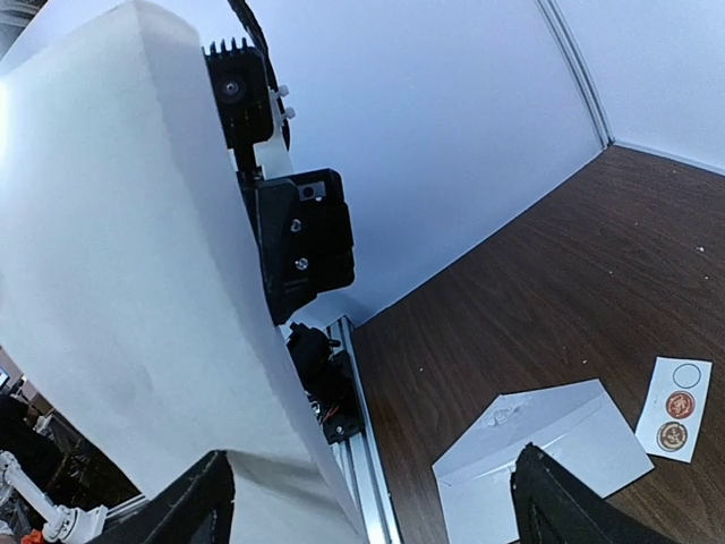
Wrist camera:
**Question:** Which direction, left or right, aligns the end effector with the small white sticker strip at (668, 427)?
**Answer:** right

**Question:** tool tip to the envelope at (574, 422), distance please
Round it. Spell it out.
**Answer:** thirty-six centimetres

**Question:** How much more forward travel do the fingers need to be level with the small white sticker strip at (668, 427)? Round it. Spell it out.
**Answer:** thirteen centimetres

